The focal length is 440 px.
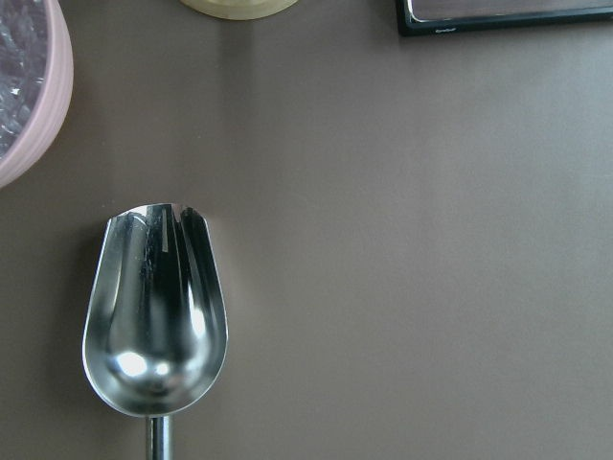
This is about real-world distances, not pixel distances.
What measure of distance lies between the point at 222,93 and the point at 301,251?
13.6cm

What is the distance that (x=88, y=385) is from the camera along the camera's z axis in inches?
13.26

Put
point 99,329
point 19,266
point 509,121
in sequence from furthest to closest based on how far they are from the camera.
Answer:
point 509,121, point 19,266, point 99,329

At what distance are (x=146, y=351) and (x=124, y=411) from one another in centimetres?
4.1

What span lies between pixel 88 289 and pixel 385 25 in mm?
307

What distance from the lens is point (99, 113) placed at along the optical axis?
334mm

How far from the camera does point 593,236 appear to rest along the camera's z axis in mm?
361

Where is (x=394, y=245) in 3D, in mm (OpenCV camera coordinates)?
(68, 14, 351)

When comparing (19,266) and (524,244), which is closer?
(19,266)

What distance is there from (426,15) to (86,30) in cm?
25.8

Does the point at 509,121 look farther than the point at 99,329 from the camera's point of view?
Yes

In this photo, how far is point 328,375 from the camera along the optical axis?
13.75 inches

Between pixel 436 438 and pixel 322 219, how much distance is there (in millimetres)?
198

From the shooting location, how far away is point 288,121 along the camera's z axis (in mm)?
344

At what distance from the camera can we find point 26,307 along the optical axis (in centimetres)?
33.3

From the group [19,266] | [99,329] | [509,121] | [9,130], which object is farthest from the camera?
[509,121]

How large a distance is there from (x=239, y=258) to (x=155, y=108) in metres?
0.131

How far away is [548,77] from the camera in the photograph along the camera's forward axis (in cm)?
35.6

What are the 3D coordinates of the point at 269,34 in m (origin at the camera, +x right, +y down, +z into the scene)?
(-0.029, -0.149, 0.341)

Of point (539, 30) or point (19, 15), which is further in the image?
point (539, 30)

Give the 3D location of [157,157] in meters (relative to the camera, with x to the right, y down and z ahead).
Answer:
(-0.114, -0.054, 0.338)

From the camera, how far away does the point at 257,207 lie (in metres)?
0.343

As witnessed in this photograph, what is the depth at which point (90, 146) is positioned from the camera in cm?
33.4
